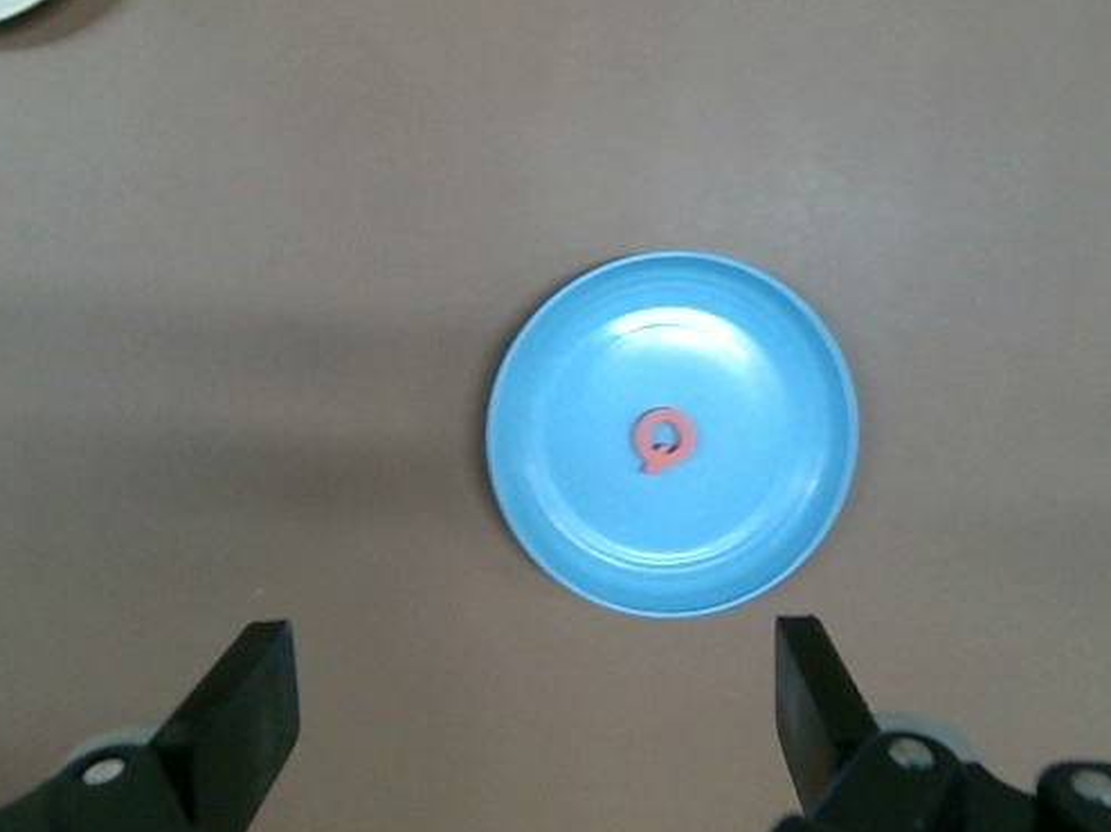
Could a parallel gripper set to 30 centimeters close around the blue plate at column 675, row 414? Yep
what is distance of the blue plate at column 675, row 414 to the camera Approx. 477 millimeters
